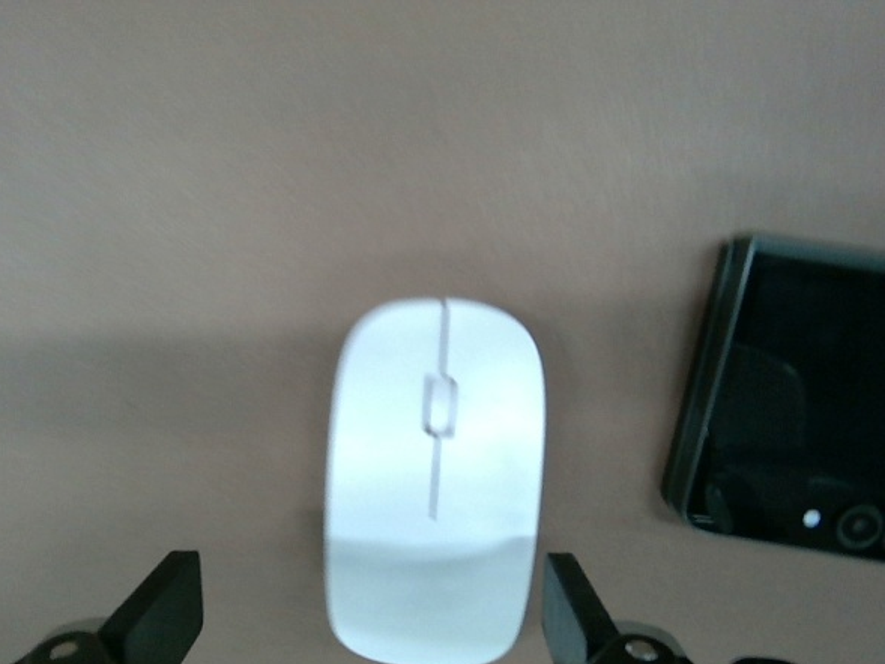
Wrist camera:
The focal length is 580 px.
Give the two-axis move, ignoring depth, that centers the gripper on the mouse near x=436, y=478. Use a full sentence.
To center the mouse near x=436, y=478 on the tool axis, the gripper moves 0.7 in right and 1.3 in up.

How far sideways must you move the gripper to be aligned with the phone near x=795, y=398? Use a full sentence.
In the left-right direction, the phone near x=795, y=398 is displaced from the claw by 4.6 in right.

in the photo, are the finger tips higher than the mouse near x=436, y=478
No.

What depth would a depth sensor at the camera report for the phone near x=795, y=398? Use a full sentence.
The depth of the phone near x=795, y=398 is 6.2 in.

